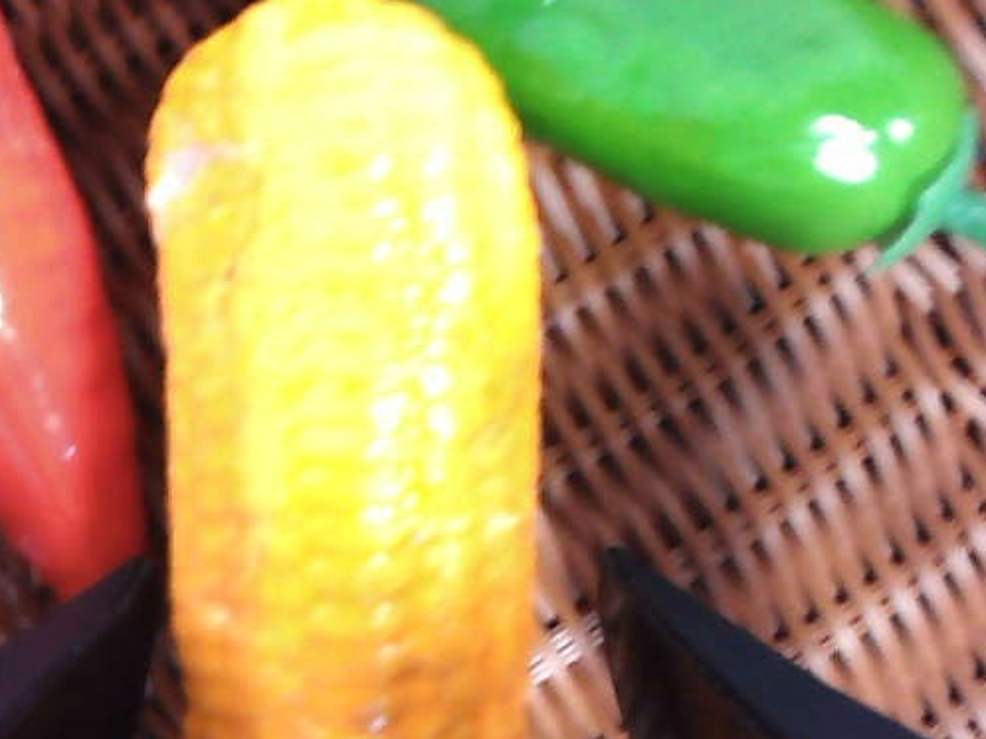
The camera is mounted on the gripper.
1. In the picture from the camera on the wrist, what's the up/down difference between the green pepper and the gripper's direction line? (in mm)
63 mm up.
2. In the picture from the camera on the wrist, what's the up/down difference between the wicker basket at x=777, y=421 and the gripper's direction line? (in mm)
12 mm up.
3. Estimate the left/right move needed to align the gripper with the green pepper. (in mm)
43 mm right.
